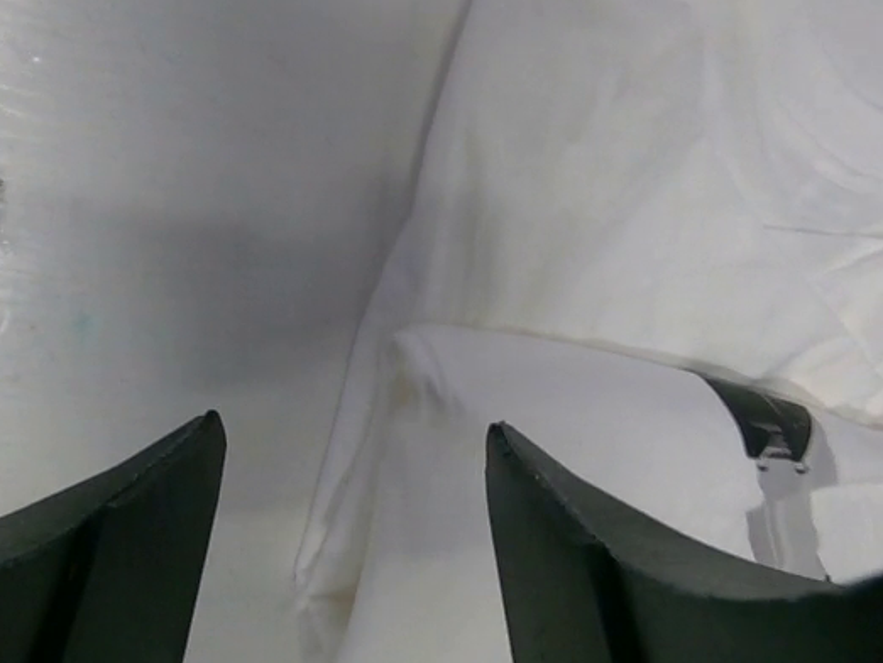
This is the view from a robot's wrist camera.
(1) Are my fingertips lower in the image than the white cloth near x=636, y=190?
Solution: yes
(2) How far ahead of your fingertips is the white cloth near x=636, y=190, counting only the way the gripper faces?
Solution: 3.5 in
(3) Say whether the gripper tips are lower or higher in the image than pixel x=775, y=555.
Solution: higher
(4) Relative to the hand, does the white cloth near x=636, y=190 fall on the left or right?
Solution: right
